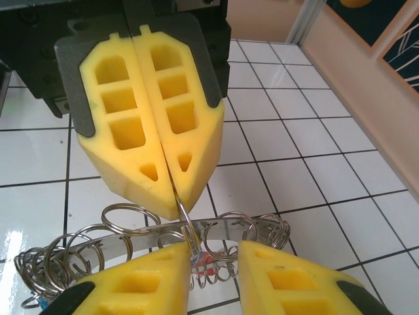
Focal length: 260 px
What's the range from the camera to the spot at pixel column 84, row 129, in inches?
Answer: Close to 3.2 in.
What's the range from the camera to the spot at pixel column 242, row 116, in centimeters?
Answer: 52.4 cm from the camera.
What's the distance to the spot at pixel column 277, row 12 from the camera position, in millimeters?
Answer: That's 739 mm.
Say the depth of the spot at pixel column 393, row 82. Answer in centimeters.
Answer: Estimated at 55.8 cm.
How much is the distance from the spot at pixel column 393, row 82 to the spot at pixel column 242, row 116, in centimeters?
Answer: roughly 34.6 cm
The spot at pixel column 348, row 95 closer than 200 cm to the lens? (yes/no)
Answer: Yes
